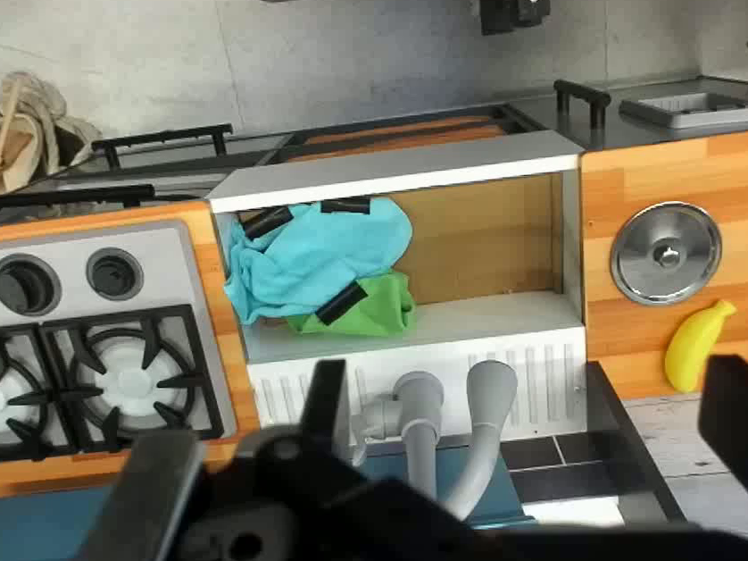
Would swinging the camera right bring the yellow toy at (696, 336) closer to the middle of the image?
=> Yes
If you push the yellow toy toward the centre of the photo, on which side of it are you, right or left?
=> Right
